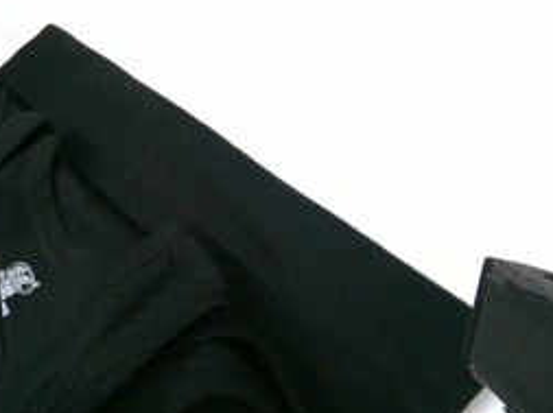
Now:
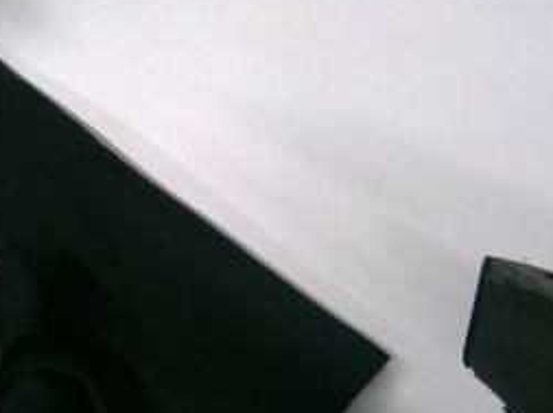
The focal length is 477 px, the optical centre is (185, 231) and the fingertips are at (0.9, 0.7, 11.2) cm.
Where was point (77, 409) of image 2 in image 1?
[258, 371]
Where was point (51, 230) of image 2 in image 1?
[194, 223]
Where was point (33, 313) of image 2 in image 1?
[222, 288]
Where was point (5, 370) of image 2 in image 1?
[189, 338]
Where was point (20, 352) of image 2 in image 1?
[206, 323]
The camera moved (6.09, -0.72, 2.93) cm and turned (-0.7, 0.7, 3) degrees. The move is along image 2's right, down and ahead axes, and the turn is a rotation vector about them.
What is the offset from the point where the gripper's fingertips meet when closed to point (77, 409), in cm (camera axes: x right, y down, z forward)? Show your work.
Same point in image 1: (258, 371)
Lens distortion: small
Without the rotation = (258, 371) rotated by (0.7, -0.7, -3) degrees = (259, 361)
Parallax in x = 259 - 77 = 182 px
Pixels from centre = 259 - 185 = 74 px
Depth = (focal length * move right - pixels from centre * move ahead) / parallax = (477 * 6.09 - 74 * 2.93) / 182 = (2904.93 - 216.82) / 182 = 2688.11 / 182 = 14.8 cm
Right of the camera = (x - centre x) * depth / focal length = (77 - 185) * 14.8 / 477 = -3.4 cm
Down from the camera = (y - centre y) * depth / focal length = (409 - 231) * 14.8 / 477 = 5.5 cm
Offset = (right, down, depth) - fingertips = (-3.4, 5.5, 14.8) - (0.9, 0.7, 11.2) = (-4.3, 4.8, 3.6) cm
If I closed now, would that point be between the fingertips? no
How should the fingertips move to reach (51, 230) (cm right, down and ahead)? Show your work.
Same point in image 1: (194, 223)
Lens distortion: small
Without the rotation = (194, 223) rotated by (0.7, -0.7, -3) degrees = (188, 217)
Parallax in x = 188 - 51 = 137 px
Pixels from centre = 188 - 185 = 3 px
Depth = (focal length * move right - pixels from centre * move ahead) / parallax = (477 * 6.09 - 3 * 2.93) / 137 = (2904.93 - 8.79) / 137 = 2896.14 / 137 = 21.1 cm
Right of the camera = (x - centre x) * depth / focal length = (51 - 185) * 21.1 / 477 = -5.9 cm
Down from the camera = (y - centre y) * depth / focal length = (230 - 231) * 21.1 / 477 = 0.0 cm
Offset = (right, down, depth) - fingertips = (-5.9, 0.0, 21.1) - (0.9, 0.7, 11.2) = (-6.8, -0.7, 9.9) cm
If I closed now, would that point be between the fingertips? no
